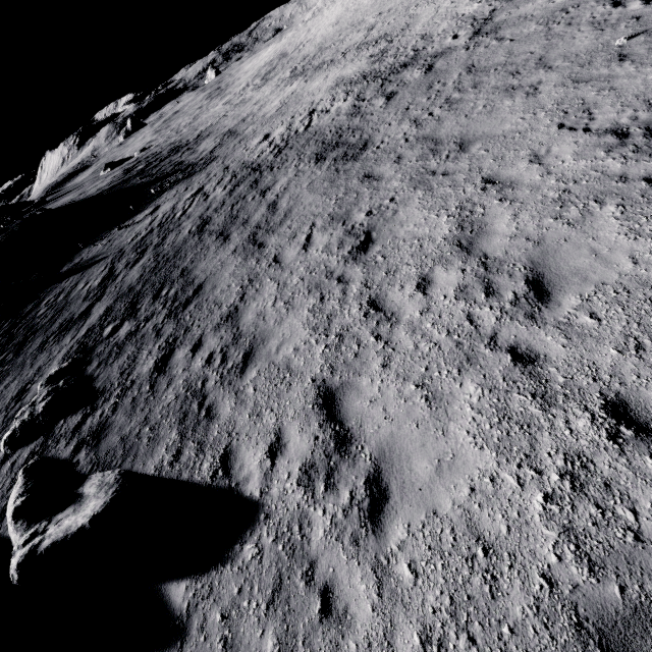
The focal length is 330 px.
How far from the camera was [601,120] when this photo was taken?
7117 mm

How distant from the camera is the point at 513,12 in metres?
13.6

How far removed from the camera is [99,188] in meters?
32.3

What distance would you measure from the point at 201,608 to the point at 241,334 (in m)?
5.13

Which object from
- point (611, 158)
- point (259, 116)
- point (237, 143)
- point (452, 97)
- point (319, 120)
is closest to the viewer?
point (611, 158)

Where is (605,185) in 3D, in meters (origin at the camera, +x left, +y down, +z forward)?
(-5.11, -2.56, 5.96)

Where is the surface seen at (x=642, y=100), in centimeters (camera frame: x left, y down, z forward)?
(-672, -480, 693)

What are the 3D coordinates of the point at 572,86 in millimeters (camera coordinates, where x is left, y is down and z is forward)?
(-6374, -6215, 8445)

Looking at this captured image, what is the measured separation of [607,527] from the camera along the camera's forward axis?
327 cm

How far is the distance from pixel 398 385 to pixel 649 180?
18.3ft

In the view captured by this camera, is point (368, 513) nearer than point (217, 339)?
Yes

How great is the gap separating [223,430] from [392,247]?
214 inches

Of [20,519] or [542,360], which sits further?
[20,519]

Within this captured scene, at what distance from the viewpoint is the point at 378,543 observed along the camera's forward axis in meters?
4.08

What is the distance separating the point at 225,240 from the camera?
1194 centimetres

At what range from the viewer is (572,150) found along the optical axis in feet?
22.8

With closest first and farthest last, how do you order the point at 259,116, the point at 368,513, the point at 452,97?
the point at 368,513, the point at 452,97, the point at 259,116

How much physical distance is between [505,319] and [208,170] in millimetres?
20241

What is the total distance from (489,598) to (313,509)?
2.31 m

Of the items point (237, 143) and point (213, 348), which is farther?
point (237, 143)

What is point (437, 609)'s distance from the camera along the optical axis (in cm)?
346

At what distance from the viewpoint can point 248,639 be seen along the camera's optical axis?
404 centimetres

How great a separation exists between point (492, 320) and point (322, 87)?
22905 mm
